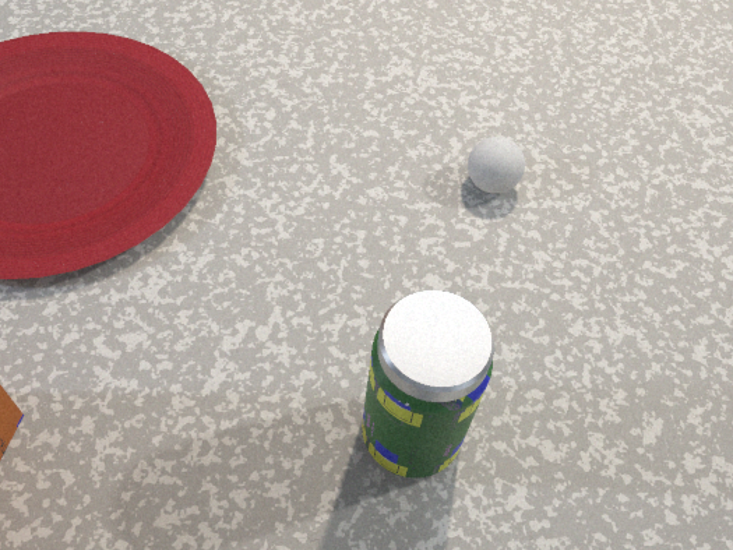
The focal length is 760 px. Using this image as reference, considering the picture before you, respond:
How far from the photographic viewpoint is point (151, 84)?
0.62m

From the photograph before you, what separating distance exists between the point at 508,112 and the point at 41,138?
0.38 metres

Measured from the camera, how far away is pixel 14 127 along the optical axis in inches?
23.34

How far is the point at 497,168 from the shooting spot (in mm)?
555

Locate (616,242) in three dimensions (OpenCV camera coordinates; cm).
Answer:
(18.8, -2.5, 56.9)

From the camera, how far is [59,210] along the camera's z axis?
55.1cm

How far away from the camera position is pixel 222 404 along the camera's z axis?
0.48 m

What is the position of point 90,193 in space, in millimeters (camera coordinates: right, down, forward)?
(-206, -61, 561)

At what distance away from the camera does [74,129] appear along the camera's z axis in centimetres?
59.6

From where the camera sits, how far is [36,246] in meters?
0.52

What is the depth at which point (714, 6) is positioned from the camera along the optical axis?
0.74m

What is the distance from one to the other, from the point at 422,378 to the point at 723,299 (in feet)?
0.97

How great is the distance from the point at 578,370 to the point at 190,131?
1.119ft
